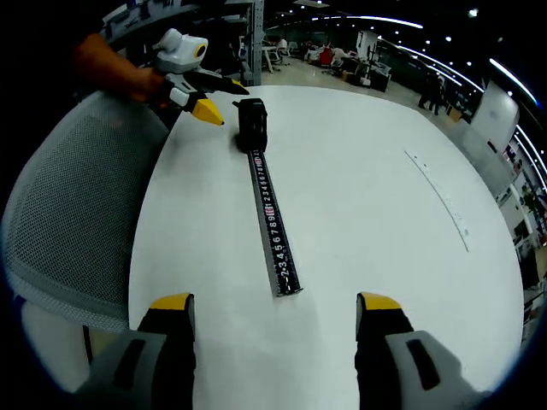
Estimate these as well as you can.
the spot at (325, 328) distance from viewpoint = 15.7 centimeters
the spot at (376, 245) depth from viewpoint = 21.5 centimeters
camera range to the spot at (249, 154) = 29.3 centimeters
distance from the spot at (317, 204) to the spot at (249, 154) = 14.1 centimeters
